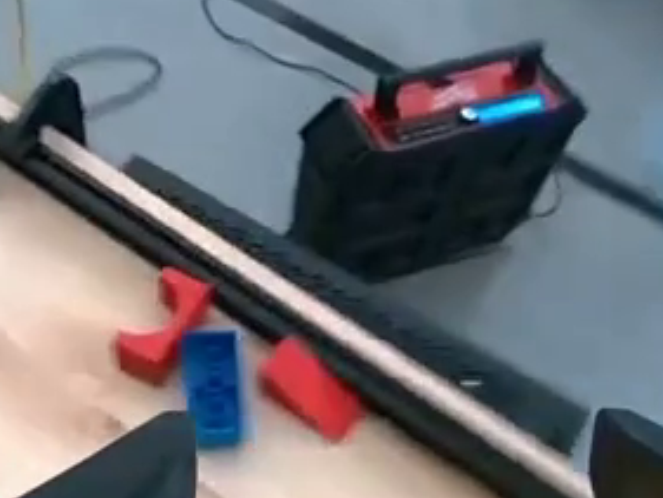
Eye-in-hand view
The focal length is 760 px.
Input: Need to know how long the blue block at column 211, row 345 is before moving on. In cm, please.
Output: 6.8
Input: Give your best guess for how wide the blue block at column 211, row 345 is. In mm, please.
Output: 32
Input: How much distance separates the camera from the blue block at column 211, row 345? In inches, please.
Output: 17.4
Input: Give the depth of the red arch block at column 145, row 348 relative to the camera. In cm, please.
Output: 42.3
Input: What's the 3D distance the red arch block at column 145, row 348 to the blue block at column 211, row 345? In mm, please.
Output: 39
